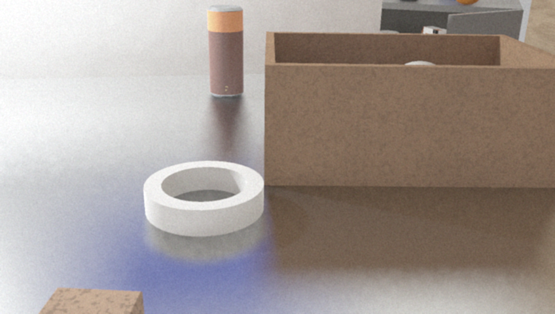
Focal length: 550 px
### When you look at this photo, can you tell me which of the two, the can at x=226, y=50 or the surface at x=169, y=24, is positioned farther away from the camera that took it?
surface at x=169, y=24

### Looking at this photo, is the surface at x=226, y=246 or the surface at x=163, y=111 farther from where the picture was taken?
surface at x=163, y=111

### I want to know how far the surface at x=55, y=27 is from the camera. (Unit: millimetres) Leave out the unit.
1076

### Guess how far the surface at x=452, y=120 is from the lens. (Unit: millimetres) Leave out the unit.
519

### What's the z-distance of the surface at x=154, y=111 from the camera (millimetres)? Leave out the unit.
768

